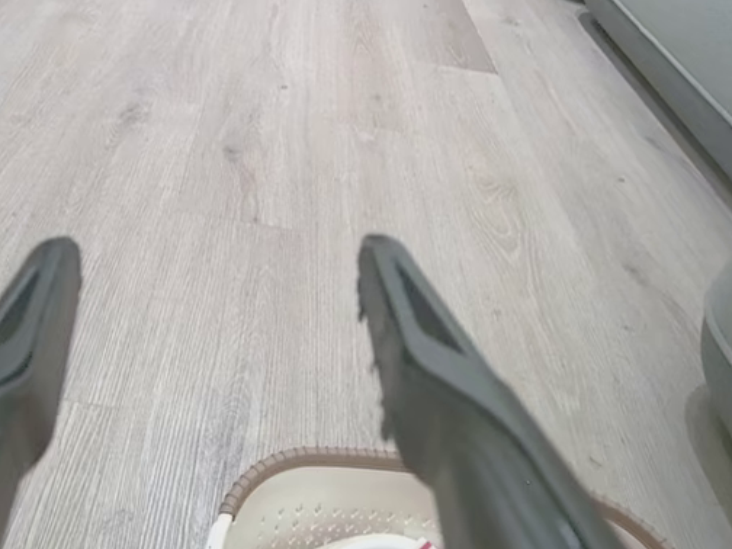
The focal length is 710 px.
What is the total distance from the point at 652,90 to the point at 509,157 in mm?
558

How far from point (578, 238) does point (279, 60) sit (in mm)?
624

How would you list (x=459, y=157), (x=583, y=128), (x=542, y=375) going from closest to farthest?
(x=542, y=375) → (x=459, y=157) → (x=583, y=128)

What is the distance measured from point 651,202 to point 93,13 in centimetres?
105.0

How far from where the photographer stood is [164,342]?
2.384ft

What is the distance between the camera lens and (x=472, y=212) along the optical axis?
1.050 m

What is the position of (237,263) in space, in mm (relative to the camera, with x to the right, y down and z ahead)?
(-153, -13, 843)

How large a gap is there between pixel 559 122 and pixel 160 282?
0.859 meters

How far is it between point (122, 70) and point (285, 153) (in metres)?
0.344

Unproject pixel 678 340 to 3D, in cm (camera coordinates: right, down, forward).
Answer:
(36.8, 7.4, 94.1)

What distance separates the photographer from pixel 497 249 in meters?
0.997

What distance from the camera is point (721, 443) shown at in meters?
0.823

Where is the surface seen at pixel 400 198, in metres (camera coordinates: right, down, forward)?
(0.046, -0.111, 1.035)

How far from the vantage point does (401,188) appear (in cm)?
105.5

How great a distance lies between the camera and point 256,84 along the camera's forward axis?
1199 millimetres

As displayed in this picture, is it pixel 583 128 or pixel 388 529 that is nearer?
pixel 388 529

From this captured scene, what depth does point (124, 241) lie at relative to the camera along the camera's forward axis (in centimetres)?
82.4

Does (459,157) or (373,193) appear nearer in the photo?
(373,193)

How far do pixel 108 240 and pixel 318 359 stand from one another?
28.9cm

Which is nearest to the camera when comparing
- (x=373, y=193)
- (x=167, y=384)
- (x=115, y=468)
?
(x=115, y=468)

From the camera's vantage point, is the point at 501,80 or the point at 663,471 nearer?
the point at 663,471

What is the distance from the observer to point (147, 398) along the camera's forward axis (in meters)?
0.674

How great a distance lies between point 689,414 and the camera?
0.848 metres
